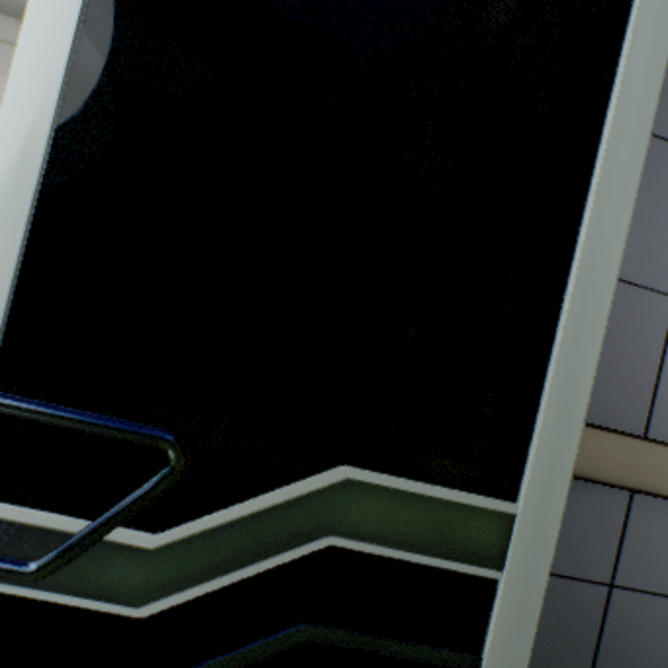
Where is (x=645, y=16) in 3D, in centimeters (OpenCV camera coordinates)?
(52, -53, 112)

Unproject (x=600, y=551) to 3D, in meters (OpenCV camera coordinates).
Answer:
(0.86, 0.72, 2.10)

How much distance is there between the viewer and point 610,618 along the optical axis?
211cm

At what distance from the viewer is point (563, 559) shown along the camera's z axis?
6.76ft

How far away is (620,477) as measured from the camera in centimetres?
205

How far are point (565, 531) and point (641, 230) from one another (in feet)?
3.32

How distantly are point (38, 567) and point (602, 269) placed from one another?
0.99 metres

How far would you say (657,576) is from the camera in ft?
7.09

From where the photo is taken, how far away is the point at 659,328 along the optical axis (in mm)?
2157

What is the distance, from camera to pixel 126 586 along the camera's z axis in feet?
3.07

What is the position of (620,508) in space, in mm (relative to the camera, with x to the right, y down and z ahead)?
(928, 579, 2119)

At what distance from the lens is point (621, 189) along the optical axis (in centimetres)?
110

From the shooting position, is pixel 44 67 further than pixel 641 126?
No

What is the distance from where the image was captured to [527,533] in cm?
106

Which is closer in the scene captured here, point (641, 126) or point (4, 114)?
point (4, 114)

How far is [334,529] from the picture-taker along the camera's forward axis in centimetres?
100

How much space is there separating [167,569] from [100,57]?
2.62 ft

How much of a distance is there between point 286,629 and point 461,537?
321 millimetres

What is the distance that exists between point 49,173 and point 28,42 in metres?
0.19

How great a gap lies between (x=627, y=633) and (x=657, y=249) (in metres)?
1.27
